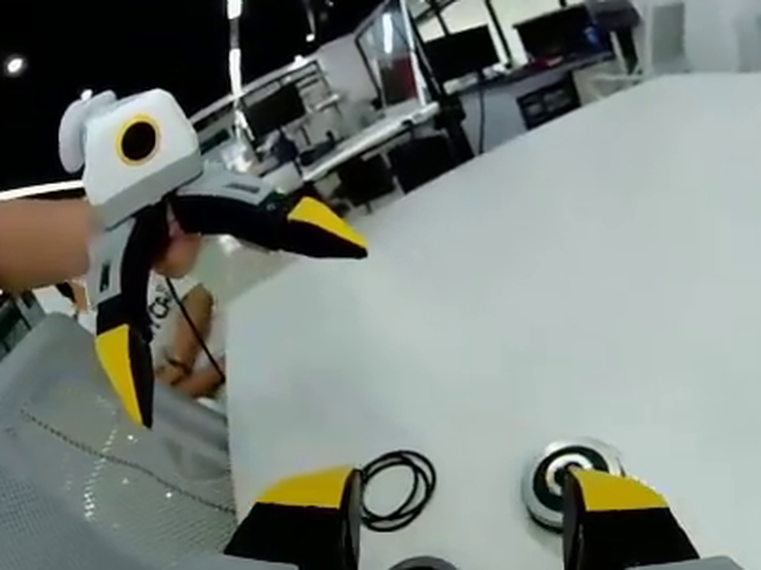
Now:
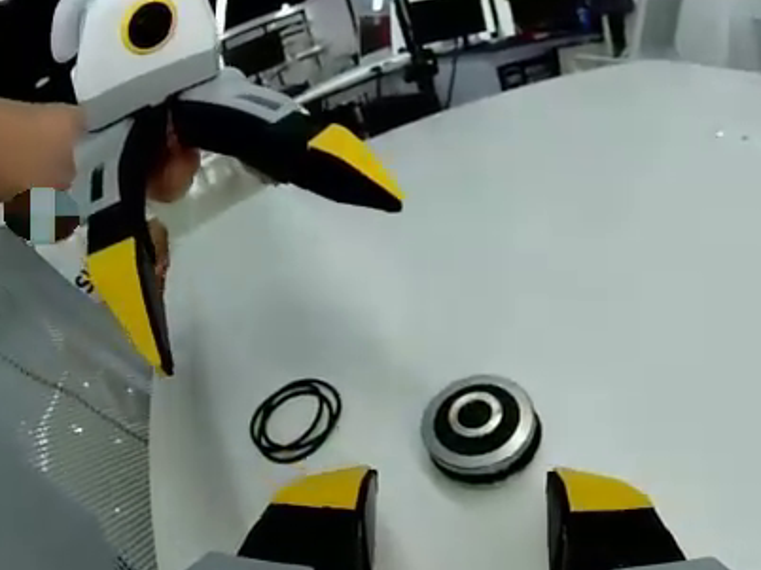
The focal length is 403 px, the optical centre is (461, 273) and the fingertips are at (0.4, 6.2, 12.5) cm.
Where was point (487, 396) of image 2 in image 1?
[576, 456]
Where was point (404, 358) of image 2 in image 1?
[461, 412]
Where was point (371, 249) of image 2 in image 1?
[417, 302]
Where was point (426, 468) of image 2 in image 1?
[527, 525]
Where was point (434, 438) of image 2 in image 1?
[533, 496]
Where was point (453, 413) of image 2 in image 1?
[549, 474]
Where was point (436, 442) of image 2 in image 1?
[535, 500]
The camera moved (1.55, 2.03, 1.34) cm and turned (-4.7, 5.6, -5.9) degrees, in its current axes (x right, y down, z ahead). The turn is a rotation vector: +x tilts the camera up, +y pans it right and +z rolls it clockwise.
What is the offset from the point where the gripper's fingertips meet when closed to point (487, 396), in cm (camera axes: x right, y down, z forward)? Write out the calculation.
Match in image 1: (576, 456)
Lens distortion: too large to triangulate
Estimated depth ≈ 14.4 cm
Right of the camera = (x − centre x) × depth ÷ focal length = (487 − 461) × 14.4 ÷ 403 = 0.9 cm
Down from the camera = (y − centre y) × depth ÷ focal length = (396 − 273) × 14.4 ÷ 403 = 4.4 cm
Offset = (right, down, depth) − fingertips = (0.9, 4.4, 14.4) − (0.4, 6.2, 12.5) = (0.5, -1.8, 1.9) cm
Would the fingertips close on that exact spot? no
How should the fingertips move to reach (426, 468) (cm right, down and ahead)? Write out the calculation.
Match in image 1: (527, 525)
Lens distortion: too large to triangulate
Estimated depth ≈ 14.5 cm
Right of the camera ≈ -1.4 cm
Down from the camera ≈ 7.7 cm
Offset = (right, down, depth) − fingertips = (-1.4, 7.7, 14.5) − (0.4, 6.2, 12.5) = (-1.8, 1.5, 2.0) cm
Would the fingertips close on that exact spot? no
